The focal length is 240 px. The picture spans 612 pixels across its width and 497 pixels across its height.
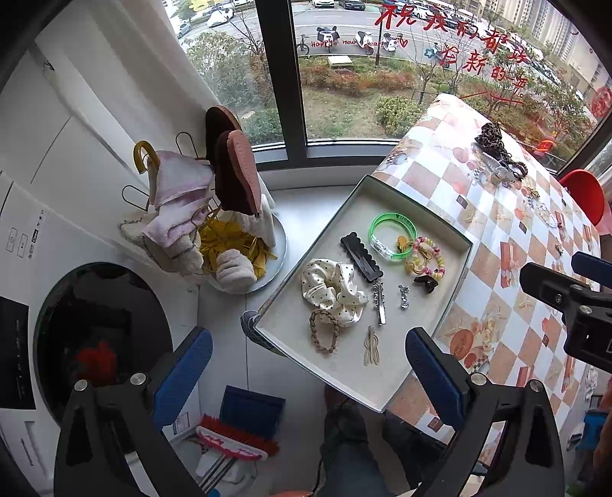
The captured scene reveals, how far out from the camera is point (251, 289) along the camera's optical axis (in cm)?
84.9

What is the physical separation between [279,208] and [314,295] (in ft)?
2.58

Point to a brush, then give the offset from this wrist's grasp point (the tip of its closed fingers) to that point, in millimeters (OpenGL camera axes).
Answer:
[233,444], offset (-252, -577, -453)

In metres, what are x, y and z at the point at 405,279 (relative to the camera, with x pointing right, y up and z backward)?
(0.145, -0.027, -0.333)

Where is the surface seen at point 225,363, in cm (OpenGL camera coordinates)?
(-32.6, -40.3, -82.6)

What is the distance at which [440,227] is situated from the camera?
0.34 metres

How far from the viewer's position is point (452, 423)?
0.186 feet

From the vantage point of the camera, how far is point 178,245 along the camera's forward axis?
0.44 metres

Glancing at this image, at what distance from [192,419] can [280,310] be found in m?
0.75

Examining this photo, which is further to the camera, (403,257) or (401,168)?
(401,168)

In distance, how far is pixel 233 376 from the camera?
2.655 feet

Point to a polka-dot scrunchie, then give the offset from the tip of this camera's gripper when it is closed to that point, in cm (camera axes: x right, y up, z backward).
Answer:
(332, 291), offset (3.2, -0.5, -18.1)

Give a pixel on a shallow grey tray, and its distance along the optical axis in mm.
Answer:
(423, 215), 344 mm

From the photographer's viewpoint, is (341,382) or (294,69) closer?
(341,382)

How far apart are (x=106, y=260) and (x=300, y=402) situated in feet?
2.55

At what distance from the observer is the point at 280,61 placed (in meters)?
0.47

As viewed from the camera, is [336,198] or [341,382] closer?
[341,382]

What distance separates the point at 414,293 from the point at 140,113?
0.72 m

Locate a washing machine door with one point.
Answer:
[96, 336]

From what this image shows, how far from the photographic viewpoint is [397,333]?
311 millimetres

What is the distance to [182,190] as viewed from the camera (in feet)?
1.56

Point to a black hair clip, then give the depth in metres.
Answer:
(361,256), 0.343 metres

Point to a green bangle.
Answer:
[391,236]
